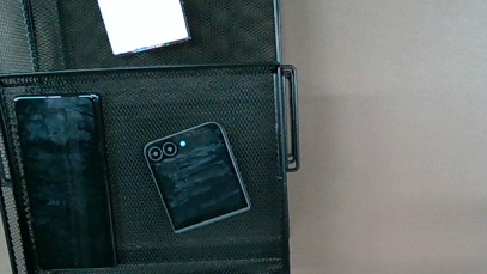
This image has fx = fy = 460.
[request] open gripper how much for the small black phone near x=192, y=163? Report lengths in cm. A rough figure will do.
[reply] Best guess: 8 cm.
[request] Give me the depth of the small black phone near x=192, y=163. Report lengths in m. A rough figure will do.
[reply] The depth is 0.42 m.
